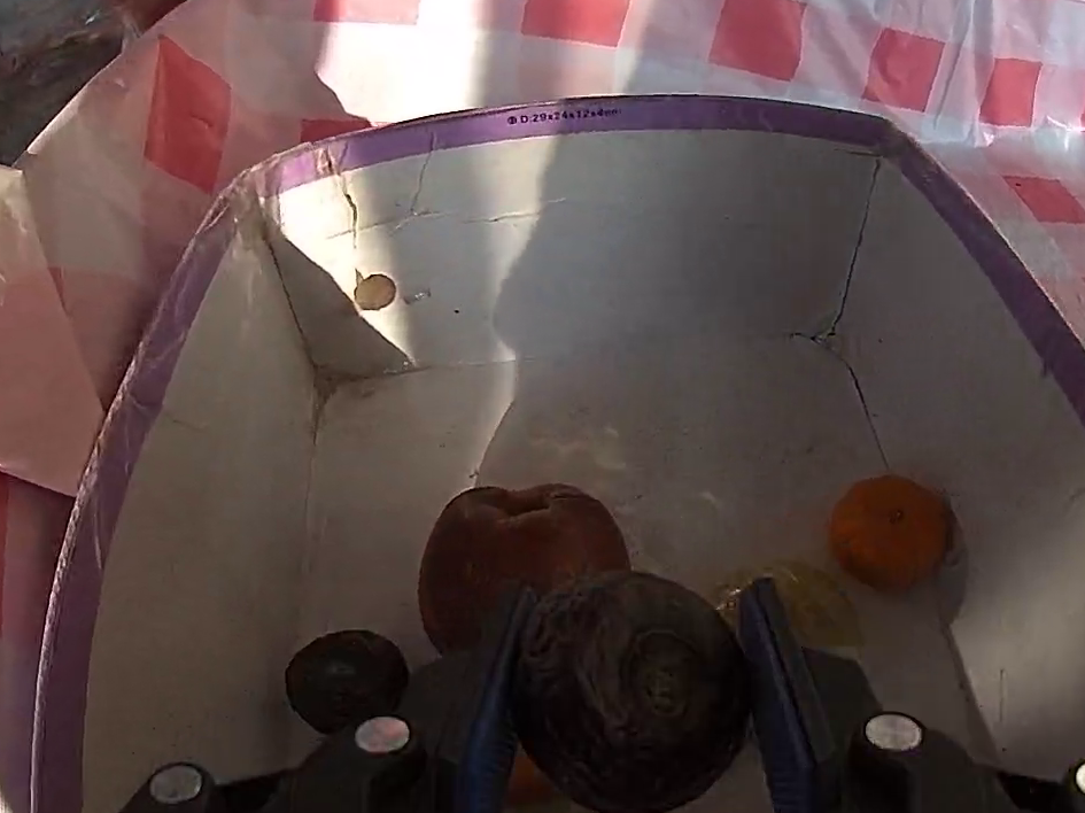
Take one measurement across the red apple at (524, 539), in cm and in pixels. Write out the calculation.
Physical size ~ 6.1 cm
Opposite edges: (418, 593), (600, 502)
Apparent size = sqrt((600 - 418)**2 + (593 - 502)**2) = 203 px
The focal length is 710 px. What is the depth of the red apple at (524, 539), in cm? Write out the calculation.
Depth = focal length * physical size / apparent size = 710 * 6.1 / 203 = 21.3 cm
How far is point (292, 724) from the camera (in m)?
0.210
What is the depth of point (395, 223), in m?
0.250
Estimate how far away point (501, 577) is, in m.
0.189
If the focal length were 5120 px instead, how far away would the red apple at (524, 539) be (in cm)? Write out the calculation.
Depth = focal length * physical size / apparent size = 5120 * 6.1 / 203 = 153.9 cm
